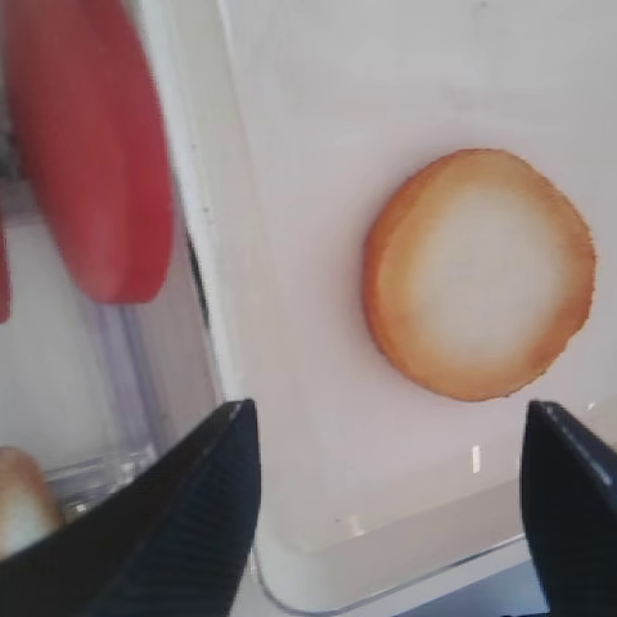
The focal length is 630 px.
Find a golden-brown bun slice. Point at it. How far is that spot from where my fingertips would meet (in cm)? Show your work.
Where the fingertips would meet: pixel (393, 425), depth ≈ 12.1 cm
Golden-brown bun slice: pixel (480, 253), depth ≈ 23.4 cm
Ahead = object depth - fingertip depth = 23.4 - 12.1 = 11.3 cm
Right of the fingertips ≈ 3.3 cm
Down from the fingertips ≈ -3.8 cm
Straight-line distance = √(ahead² + right² + down²) = √(11.3² + 3.3² + (-3.8)²) = 12.4 cm
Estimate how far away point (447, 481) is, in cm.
26.7
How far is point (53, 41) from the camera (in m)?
0.120
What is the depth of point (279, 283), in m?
0.220
